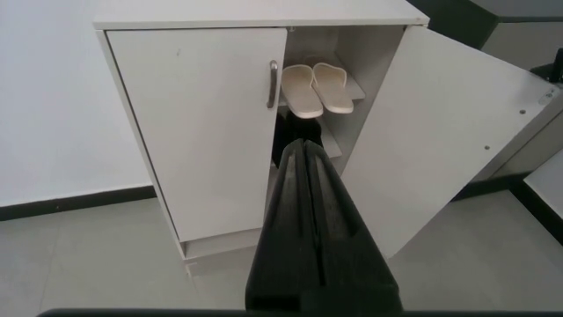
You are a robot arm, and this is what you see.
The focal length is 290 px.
What's the spatial distance between point x=141, y=128 and point x=168, y=19? Use centimeters.
Answer:
16.0
For this photo, is point x=141, y=128 or point x=47, y=29 closer to the camera?
Answer:
point x=141, y=128
Checking: how far is point x=133, y=18 from my camera right now? Use centimeters.
Answer:
30.1
I'd like to know how much farther point x=225, y=177 is than point x=204, y=75 from where the camera is. Use centimeters.
Answer:
17.0
does point x=281, y=99 exceed 100 cm in distance from the camera
True or false?
Answer:
False
What's the range from the camera to point x=168, y=19? Use centimeters.
Answer:
30.9
